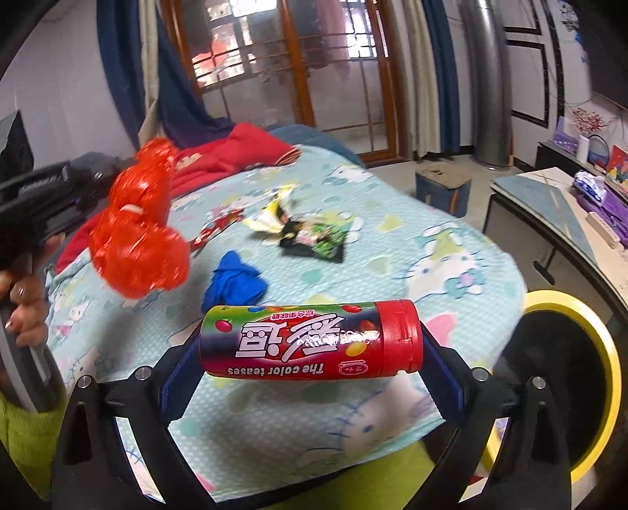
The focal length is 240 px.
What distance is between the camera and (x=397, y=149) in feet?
6.586

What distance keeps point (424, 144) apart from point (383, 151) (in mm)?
398

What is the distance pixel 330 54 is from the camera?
141.1 cm

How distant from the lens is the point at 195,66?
3.981ft

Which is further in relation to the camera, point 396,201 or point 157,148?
point 396,201

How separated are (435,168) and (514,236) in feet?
2.491

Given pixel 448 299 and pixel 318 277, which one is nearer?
pixel 448 299

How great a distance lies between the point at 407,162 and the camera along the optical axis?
6.286ft

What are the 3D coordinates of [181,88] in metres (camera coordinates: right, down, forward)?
(-0.851, -1.102, 1.102)

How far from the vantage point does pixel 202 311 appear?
0.214m

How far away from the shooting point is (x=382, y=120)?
1859 mm

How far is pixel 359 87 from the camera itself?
163.7 cm

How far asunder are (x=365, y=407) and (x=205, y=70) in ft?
6.731

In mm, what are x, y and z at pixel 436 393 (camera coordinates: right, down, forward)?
(48, 52, 73)

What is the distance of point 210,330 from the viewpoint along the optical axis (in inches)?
3.64

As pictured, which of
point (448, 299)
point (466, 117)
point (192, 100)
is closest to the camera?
point (448, 299)

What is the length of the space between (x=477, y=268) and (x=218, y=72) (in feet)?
6.491

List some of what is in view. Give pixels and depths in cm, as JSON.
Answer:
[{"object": "sheet", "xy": [431, 243], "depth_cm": 25.3}]
